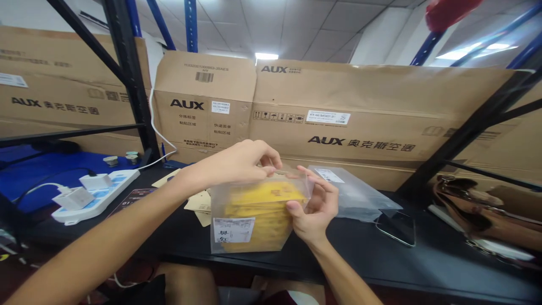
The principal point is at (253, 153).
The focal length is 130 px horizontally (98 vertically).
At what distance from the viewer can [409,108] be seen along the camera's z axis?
1.466ft

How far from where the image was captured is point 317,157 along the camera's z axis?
1.732 ft

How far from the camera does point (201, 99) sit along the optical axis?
0.47 meters

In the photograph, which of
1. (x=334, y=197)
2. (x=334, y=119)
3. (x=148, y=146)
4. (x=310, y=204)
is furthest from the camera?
(x=148, y=146)

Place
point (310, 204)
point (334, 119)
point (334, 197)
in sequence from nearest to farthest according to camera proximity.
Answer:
point (334, 197) < point (310, 204) < point (334, 119)

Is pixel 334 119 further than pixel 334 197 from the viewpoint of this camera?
Yes

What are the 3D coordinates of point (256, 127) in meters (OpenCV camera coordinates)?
(0.012, -0.131, 0.506)

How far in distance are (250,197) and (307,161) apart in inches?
16.04

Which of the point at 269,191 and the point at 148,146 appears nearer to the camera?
the point at 269,191

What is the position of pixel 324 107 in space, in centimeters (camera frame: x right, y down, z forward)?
(24.4, -20.9, 45.8)

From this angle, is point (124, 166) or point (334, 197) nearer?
point (334, 197)

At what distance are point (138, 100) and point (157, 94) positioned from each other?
7.0cm

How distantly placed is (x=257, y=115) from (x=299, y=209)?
1.370ft

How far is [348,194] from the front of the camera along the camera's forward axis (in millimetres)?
442

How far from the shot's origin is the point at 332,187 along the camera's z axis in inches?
8.15

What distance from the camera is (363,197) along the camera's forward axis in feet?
1.35

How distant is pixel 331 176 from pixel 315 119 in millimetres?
271

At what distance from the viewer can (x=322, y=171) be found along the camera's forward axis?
0.49 m

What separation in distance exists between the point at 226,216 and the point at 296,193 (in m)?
0.12

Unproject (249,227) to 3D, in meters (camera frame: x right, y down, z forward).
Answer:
(-0.007, 0.156, 0.212)

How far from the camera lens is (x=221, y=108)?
18.85 inches

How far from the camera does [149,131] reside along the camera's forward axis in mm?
545

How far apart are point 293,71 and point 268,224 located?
0.56 meters
